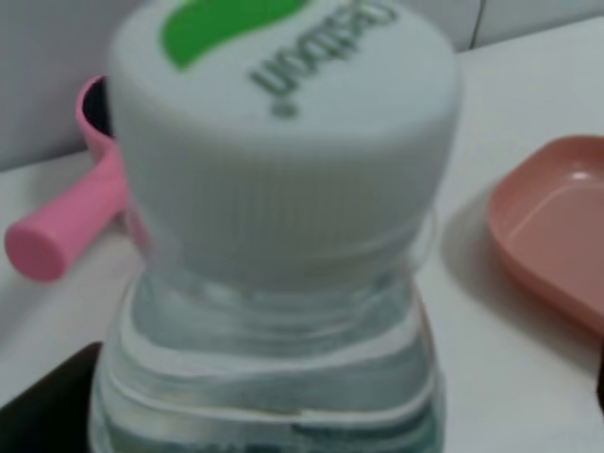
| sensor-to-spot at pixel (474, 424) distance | 24.7 cm |
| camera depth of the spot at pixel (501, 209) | 35.5 cm |
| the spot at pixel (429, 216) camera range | 35.8 cm |
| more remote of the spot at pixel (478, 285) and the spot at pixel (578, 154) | the spot at pixel (578, 154) |
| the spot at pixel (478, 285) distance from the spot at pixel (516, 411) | 7.8 cm |
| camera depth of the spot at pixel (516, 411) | 25.4 cm |
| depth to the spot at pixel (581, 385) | 26.9 cm |
